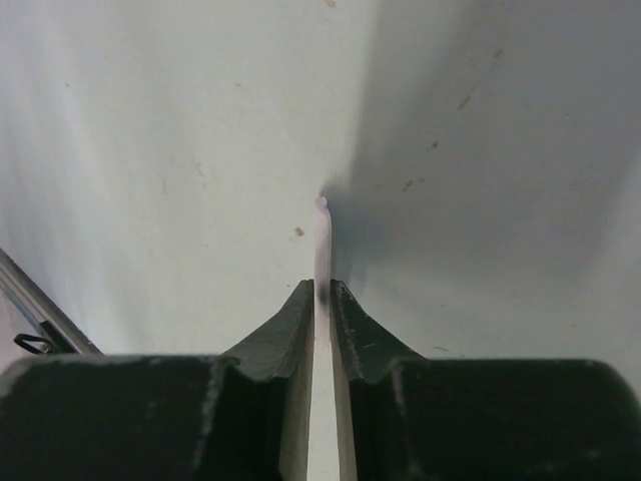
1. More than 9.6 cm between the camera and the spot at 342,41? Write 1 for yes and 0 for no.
1
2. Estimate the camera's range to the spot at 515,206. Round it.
11 cm
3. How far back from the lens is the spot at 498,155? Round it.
11 cm
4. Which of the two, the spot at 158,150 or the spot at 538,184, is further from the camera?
the spot at 158,150
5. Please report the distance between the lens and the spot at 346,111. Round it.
14 cm
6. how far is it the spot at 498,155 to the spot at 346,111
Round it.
5 cm
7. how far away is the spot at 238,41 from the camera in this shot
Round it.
16 cm
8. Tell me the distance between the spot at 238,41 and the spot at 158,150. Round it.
9 cm
